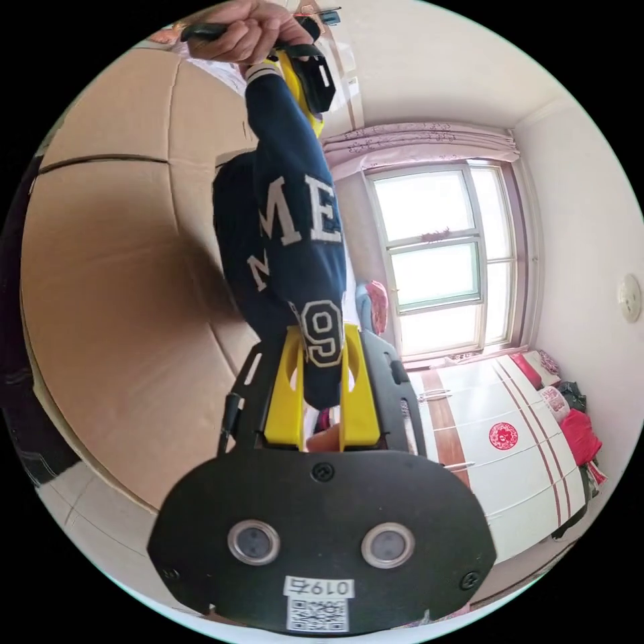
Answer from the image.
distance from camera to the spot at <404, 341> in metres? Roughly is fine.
2.6 m
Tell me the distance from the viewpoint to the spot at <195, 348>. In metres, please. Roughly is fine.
0.2 m
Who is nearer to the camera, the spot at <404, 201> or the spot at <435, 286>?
the spot at <404, 201>
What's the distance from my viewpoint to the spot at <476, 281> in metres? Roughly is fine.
2.0 m
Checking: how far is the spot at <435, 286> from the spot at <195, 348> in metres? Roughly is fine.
2.7 m
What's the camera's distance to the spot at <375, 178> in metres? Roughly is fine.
1.8 m
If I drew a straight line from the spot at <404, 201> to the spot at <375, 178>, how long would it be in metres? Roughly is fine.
0.5 m
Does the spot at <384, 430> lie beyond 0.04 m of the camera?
yes
